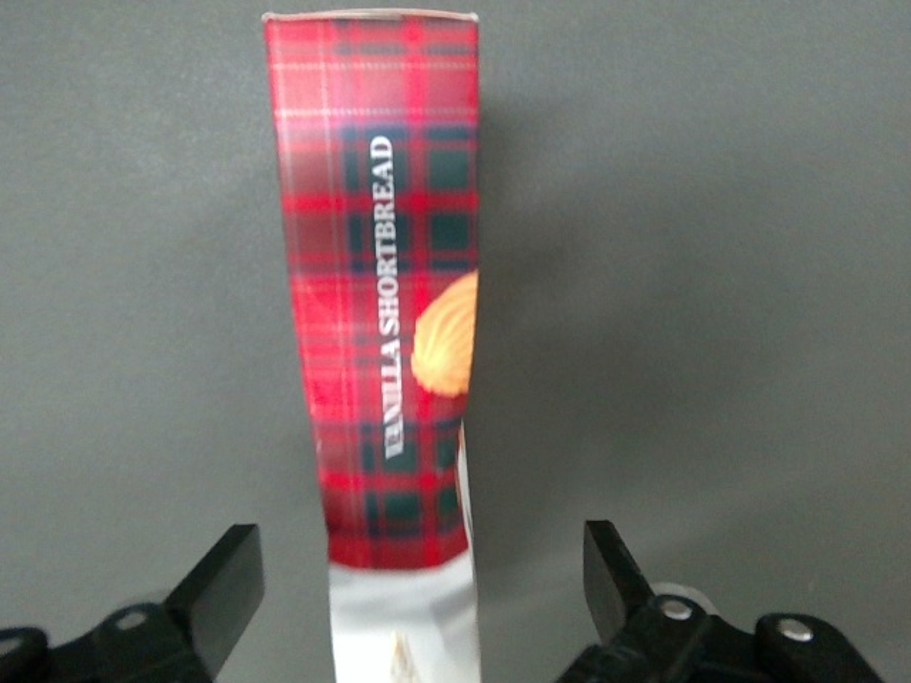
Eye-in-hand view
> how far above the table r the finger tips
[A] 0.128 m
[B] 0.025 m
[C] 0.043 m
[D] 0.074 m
D
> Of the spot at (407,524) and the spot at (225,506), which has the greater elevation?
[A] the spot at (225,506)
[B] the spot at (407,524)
B
